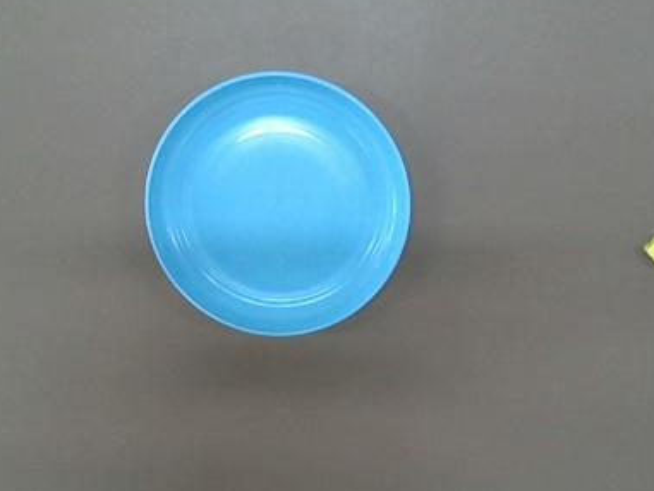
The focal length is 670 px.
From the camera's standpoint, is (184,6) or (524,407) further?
(524,407)

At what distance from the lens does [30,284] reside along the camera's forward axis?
1.727ft

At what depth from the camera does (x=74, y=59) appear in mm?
495

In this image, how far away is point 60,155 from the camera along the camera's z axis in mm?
508

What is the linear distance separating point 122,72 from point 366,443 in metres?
0.356

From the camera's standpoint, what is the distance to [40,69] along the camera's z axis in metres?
0.496

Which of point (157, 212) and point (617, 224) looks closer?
point (157, 212)

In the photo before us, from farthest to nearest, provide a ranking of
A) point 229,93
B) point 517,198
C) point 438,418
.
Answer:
1. point 438,418
2. point 517,198
3. point 229,93

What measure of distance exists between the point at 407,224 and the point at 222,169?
0.145 m

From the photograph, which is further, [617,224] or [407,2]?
[617,224]

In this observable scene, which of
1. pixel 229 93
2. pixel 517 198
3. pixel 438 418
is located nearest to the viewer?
pixel 229 93

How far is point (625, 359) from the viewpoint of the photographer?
1.807 feet

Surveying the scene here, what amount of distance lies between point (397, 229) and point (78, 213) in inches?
9.80

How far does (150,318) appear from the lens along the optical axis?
0.534 m

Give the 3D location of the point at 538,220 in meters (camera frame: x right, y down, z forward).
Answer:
(0.163, -0.019, 0.526)

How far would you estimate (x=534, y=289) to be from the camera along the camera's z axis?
537 millimetres

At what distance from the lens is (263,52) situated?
49.8 cm

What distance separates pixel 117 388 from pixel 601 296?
1.324 feet

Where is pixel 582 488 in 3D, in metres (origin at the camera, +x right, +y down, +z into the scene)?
(0.221, 0.211, 0.572)

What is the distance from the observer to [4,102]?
49.9 centimetres

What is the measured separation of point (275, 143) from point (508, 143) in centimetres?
17.6

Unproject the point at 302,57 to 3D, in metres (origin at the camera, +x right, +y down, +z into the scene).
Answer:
(-0.018, -0.138, 0.499)

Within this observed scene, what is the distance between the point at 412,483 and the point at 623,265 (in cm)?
25.0
